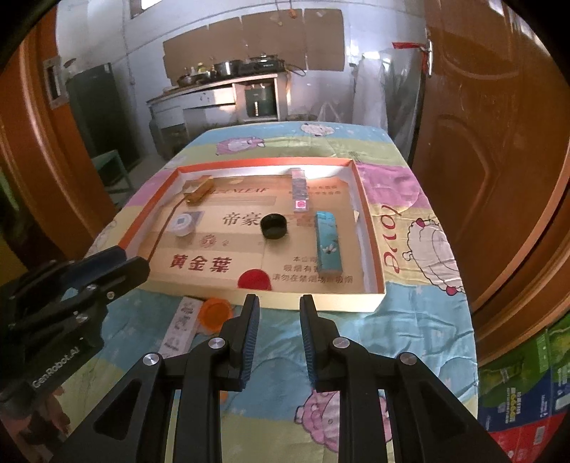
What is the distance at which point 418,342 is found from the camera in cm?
15.2

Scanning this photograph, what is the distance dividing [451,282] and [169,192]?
1.377ft

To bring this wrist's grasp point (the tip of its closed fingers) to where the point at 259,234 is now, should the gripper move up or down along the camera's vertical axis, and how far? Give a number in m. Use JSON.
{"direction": "up", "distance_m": 0.048}

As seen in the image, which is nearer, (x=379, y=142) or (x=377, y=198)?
(x=377, y=198)

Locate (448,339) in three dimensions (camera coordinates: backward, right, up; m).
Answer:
(-0.147, 0.157, -0.089)

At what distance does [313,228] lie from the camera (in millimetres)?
252

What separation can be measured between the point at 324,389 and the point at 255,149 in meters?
0.45

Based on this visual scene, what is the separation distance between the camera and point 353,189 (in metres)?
0.28

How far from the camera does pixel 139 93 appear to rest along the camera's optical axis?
1.74 meters

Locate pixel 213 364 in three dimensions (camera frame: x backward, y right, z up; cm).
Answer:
(-6.9, -2.5, -4.4)

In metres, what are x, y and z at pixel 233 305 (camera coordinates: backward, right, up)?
(-0.194, -0.044, -0.056)

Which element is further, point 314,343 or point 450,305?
point 450,305

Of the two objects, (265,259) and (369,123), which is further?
(369,123)

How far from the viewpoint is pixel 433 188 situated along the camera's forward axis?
0.71 m

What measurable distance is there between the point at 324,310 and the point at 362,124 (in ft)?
4.56

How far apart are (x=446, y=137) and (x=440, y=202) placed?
252mm

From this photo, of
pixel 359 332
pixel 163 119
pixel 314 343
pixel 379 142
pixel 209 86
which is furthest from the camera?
pixel 163 119

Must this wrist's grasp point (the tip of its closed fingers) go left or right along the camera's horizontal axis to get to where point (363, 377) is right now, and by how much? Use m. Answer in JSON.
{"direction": "right", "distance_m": 0.026}

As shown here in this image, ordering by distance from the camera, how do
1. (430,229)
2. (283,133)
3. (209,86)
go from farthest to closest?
1. (209,86)
2. (283,133)
3. (430,229)

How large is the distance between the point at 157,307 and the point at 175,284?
0.05 meters

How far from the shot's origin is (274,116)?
1.55 metres

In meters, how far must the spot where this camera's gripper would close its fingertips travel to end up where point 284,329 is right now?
0.06

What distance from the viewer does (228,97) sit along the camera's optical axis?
4.600ft

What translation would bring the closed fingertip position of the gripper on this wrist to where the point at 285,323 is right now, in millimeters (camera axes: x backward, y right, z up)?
(-51, 3, -32)

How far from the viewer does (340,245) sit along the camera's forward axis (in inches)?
9.15

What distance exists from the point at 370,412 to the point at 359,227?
0.22m

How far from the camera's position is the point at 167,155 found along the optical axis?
1921 mm
